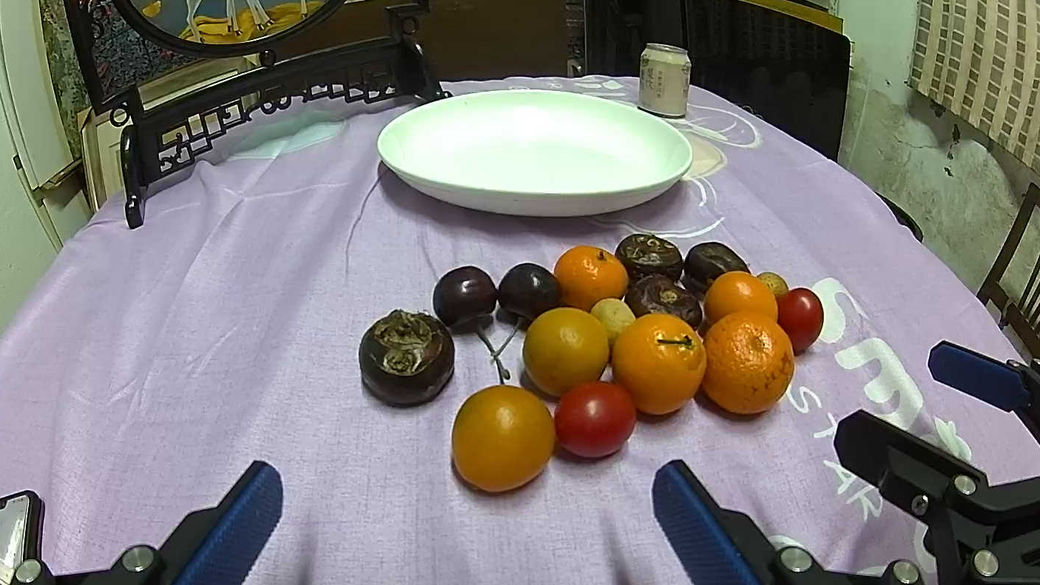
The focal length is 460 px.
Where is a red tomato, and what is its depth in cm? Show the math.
Pixel: (595, 413)
Edge pixels: (595, 381), (595, 457)
Size in the image = 457 - 381 = 76 px
Actual size ≈ 2.8 cm
Distance from the camera = focal length * actual size / size in the image = 460 * 2.8 / 76 = 16.9 cm
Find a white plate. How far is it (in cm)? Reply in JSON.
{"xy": [509, 152], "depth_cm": 37.8}
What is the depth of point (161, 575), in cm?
6.0
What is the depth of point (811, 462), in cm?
15.1
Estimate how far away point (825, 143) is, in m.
1.07
